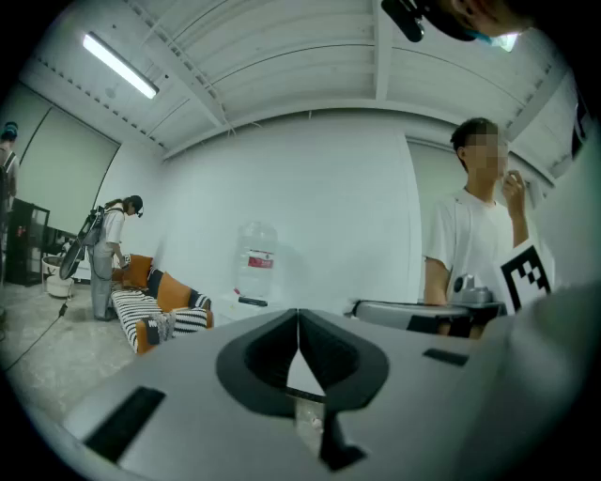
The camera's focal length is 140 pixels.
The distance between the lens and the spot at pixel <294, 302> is 0.962 m.
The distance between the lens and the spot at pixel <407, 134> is 1.057 m.
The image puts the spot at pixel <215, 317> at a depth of 1.119 m.
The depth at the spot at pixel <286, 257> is 1.044 m.
